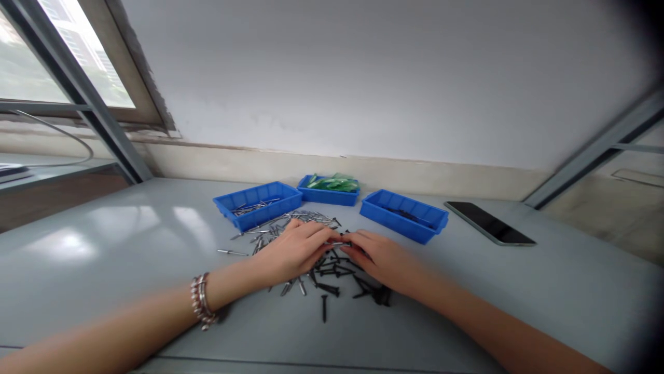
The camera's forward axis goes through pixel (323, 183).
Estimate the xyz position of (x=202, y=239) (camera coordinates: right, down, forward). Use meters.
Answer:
(-0.437, 0.267, 0.576)

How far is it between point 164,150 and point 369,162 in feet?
1.881

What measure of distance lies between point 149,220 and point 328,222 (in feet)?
2.097

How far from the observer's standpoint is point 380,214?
1.025 feet

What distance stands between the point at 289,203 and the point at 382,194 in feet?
0.736

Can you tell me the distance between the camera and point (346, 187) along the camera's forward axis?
379mm

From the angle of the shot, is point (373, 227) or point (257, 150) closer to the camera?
point (373, 227)

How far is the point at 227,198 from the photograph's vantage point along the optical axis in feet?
1.022

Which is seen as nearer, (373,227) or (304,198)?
(373,227)

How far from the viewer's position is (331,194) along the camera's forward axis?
37.0cm

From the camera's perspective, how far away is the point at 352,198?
1.209ft

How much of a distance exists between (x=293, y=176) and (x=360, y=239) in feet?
1.017

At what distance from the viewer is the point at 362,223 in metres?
0.329

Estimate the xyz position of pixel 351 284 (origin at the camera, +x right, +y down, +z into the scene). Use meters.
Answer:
(0.038, 0.176, 0.211)

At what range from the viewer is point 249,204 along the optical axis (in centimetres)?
35.6

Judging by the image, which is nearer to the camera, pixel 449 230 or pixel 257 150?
pixel 449 230

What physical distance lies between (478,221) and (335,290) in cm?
60.2

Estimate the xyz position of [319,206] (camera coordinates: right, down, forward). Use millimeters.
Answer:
(-9, 71, 375)

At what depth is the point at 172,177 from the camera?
48.9 cm

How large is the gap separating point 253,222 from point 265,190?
0.111 m

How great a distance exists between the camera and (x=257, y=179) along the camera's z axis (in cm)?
47.9
